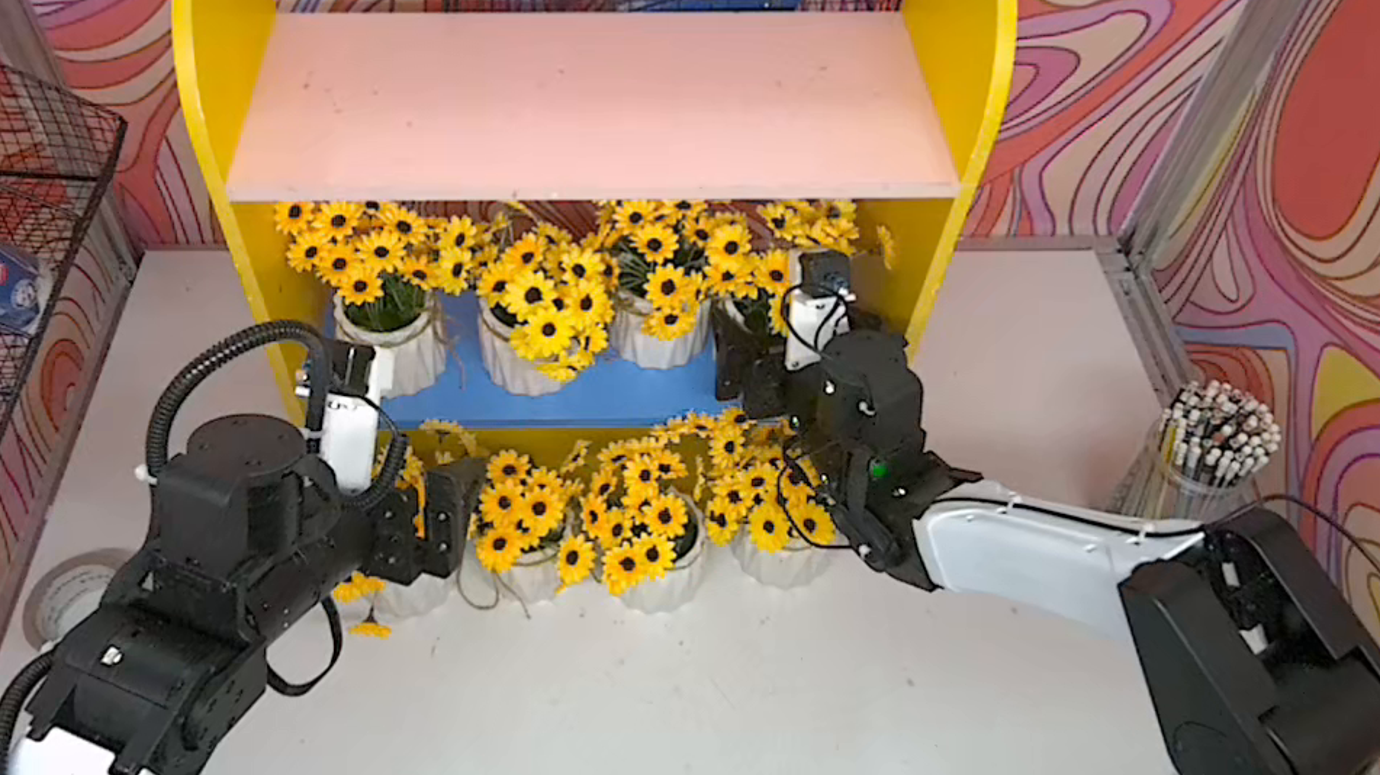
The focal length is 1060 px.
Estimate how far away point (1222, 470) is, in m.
0.837
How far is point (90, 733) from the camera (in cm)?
47.0
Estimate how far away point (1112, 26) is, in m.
1.059
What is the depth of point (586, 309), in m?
0.812
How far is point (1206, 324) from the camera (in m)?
1.158
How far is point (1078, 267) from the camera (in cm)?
123.4
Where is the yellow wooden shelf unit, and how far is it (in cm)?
(481, 221), 90.4 cm
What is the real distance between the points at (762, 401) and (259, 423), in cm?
42.1
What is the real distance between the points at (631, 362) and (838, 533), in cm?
27.5
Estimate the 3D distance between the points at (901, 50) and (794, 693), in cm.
53.0
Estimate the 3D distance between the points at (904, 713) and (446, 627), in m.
0.399
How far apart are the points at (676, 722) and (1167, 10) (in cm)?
82.8
